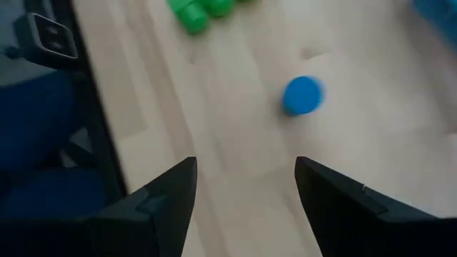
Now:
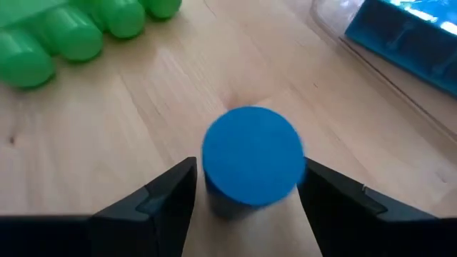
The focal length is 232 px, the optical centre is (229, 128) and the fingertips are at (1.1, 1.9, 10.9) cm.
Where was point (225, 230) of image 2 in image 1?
[288, 121]
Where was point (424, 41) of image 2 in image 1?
out of view
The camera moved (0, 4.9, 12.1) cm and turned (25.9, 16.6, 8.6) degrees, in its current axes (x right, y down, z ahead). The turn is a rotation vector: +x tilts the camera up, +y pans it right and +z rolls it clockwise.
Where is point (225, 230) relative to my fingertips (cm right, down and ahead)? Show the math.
In image 1: (288, 121)
Lens distortion: small
With the camera's turn undone = (288, 121) rotated by (-25.9, -16.6, -8.6) degrees = (227, 226)
Parallax in y = 226 − 230 = -4 px, too small to triangulate
Depth by eye ≈ 11.2 cm
Right of the camera = (x − centre x) × depth ÷ focal length = (225 − 229) × 11.2 ÷ 232 = -0.2 cm
Down from the camera = (y − centre y) × depth ÷ focal length = (230 − 128) × 11.2 ÷ 232 = 4.9 cm
From the fingertips = (right, down, depth) − fingertips = (-0.2, 4.9, 11.2) − (1.1, 1.9, 10.9) = (-1.3, 3.0, 0.3) cm
If I closed now, would that point be between the fingertips? no
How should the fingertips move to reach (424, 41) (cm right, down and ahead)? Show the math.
In image 1: out of view, so can't triangulate
Depth by eye ≈ 14.4 cm
Right of the camera ≈ 12.3 cm
Down from the camera ≈ -5.5 cm
From the fingertips = (right, down, depth) − fingertips = (12.3, -5.5, 14.4) − (1.1, 1.9, 10.9) = (11.2, -7.4, 3.5) cm
If I closed now, would that point be between the fingertips? no
